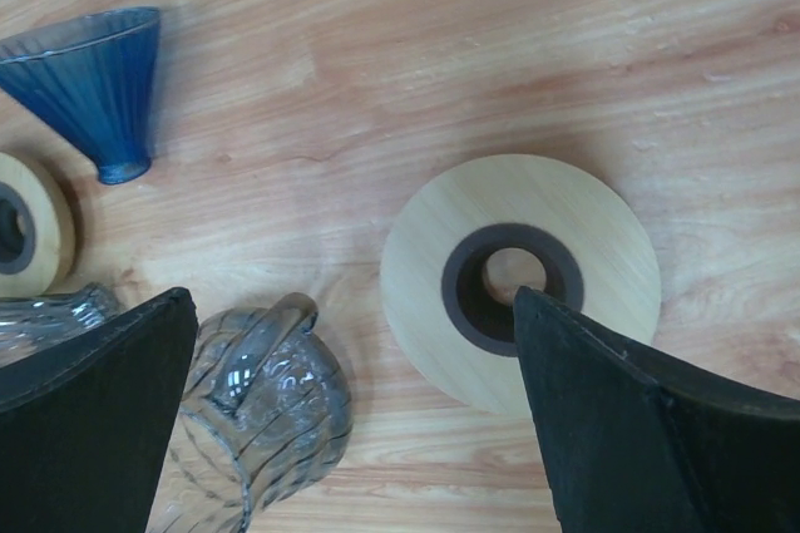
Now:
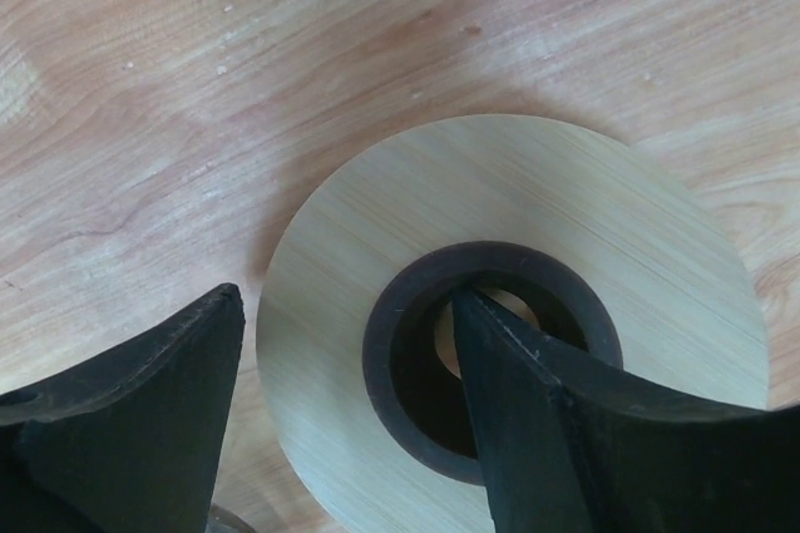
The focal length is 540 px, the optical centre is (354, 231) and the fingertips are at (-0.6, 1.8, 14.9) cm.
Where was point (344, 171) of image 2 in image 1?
[463, 166]
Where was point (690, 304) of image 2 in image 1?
[626, 287]
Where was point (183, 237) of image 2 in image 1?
[358, 173]
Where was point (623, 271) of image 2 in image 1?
[597, 262]
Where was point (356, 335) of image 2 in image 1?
[443, 256]
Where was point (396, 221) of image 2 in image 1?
[483, 201]
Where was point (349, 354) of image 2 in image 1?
[435, 264]
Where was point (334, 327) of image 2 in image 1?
[431, 248]
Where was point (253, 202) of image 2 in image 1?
[404, 162]
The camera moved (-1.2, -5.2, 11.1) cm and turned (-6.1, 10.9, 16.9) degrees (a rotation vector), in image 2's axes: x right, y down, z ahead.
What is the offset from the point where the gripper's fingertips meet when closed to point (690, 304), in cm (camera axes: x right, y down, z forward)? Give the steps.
Match in image 1: (626, 287)
Lens distortion: small
Corrected for the turn = (626, 287) rotated by (6.1, -10.9, -16.9) degrees = (505, 167)
Shift in x = 505 - 690 = -185 px
Pixels from centre = 505 - 354 = 151 px
Depth = (focal length * move right - pixels from centre * move ahead) / shift = (540 * (-1.2) - 151 * 11.1) / (-185) = (-648 - 1676.1) / (-185) = -2324.1 / (-185) = 12.6 cm
Right of the camera = (x - centre x) * depth / focal length = (690 - 354) * 12.6 / 540 = 7.8 cm
Down from the camera = (y - centre y) * depth / focal length = (304 - 231) * 12.6 / 540 = 1.7 cm
From the fingertips = (right, down, depth) - fingertips = (7.8, 1.7, 12.6) - (-0.6, 1.8, 14.9) = (8.4, -0.1, -2.3) cm
Between the fingers? no
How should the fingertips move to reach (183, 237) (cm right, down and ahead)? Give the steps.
Match in image 1: (358, 173)
Lens distortion: small
Corrected for the turn = (358, 173) rotated by (6.1, -10.9, -16.9) degrees = (228, 130)
Shift in y = 130 - 237 = -107 px
Pixels from centre = 130 - 231 = -101 px
Depth = (focal length * move down - pixels from centre * move ahead) / shift = (540 * (-5.2) - (-101) * 11.1) / (-107) = (-2808 - (-1121.1)) / (-107) = -1686.9 / (-107) = 15.8 cm
Right of the camera = (x - centre x) * depth / focal length = (183 - 354) * 15.8 / 540 = -5.0 cm
Down from the camera = (y - centre y) * depth / focal length = (237 - 231) * 15.8 / 540 = 0.2 cm
From the fingertips = (right, down, depth) - fingertips = (-5.0, 0.2, 15.8) - (-0.6, 1.8, 14.9) = (-4.4, -1.6, 0.9) cm
Between the fingers? no
